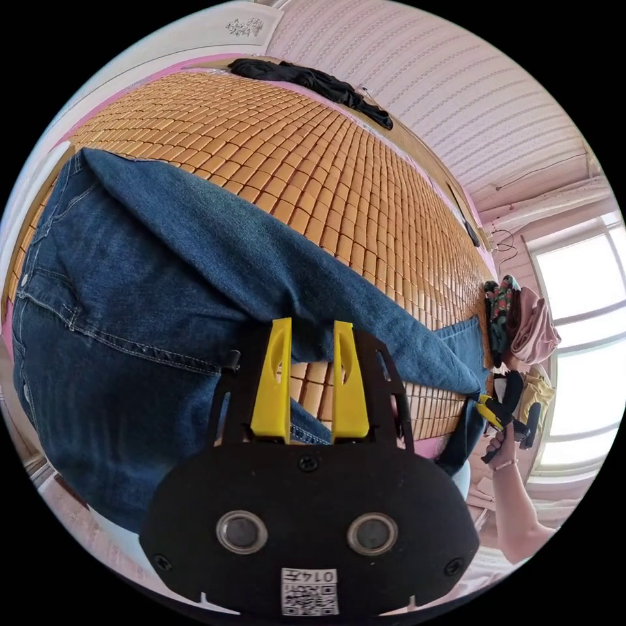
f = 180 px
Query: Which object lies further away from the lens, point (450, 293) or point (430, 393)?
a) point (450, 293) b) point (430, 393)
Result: a)
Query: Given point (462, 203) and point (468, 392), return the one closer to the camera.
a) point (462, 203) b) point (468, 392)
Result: b)
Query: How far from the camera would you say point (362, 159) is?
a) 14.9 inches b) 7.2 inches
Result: a)
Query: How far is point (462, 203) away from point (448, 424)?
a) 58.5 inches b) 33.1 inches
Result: a)
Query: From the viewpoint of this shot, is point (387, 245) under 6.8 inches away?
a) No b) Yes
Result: a)
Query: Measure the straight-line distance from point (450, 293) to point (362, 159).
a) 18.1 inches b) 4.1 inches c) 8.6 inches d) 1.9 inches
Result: a)
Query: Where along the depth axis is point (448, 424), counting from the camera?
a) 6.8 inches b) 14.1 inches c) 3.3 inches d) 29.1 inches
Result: b)
